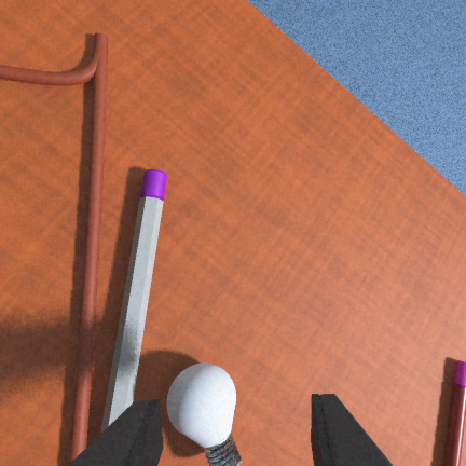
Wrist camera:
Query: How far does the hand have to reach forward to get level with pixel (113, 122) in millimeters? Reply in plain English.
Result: Projected onto the approach axis, the distance from the fingertips to pixel (113, 122) comes to 83 mm.
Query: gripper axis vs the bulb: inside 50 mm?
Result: Yes.
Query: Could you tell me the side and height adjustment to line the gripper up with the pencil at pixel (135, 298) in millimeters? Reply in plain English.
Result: In the wrist camera view, aligning the jaws with the pencil at pixel (135, 298) takes a move of 43 mm to the left and 16 mm up.
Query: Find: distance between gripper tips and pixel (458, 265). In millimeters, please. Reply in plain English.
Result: The distance from the fingertips to pixel (458, 265) is 158 mm.
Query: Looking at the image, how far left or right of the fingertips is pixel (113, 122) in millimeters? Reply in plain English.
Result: To be in line with pixel (113, 122), the fingertips should slide 58 mm to the left.
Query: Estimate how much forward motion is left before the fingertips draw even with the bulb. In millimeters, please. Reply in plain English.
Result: The forward distance from the fingertips along the tool axis to the bulb is 24 mm.
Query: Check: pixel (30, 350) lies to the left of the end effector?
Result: Yes.
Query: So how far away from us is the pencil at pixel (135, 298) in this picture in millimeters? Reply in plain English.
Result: In camera coordinates, the pencil at pixel (135, 298) has a depth of 155 mm.
